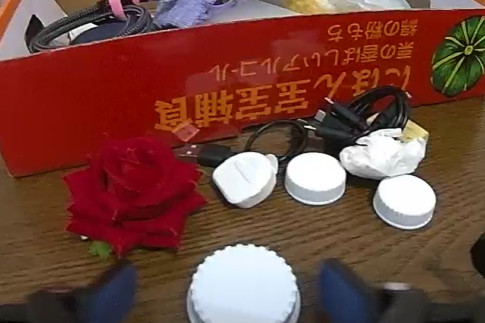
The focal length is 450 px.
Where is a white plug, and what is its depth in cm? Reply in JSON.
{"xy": [245, 179], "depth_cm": 20.6}
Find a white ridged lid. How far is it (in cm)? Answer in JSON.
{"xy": [243, 306], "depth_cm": 14.5}
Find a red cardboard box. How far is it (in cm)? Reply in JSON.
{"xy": [232, 81], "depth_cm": 22.5}
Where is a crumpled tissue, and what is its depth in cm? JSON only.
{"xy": [381, 152], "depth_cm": 20.2}
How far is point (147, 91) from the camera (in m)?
0.216
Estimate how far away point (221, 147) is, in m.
0.234
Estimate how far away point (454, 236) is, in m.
0.187
